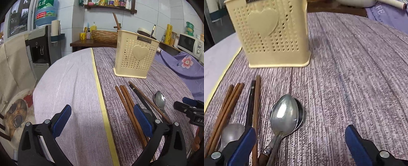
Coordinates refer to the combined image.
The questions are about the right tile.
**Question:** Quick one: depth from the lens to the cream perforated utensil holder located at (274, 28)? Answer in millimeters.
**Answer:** 219 millimeters.

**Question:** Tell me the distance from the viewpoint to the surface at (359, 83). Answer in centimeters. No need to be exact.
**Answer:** 22 centimeters.

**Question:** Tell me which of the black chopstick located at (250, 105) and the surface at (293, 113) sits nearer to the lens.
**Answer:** The surface at (293, 113).

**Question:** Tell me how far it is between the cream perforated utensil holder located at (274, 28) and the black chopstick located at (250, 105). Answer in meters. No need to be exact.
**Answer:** 0.13 meters.

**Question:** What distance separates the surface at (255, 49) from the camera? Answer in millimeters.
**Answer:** 256 millimeters.

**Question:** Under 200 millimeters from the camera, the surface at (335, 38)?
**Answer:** No.

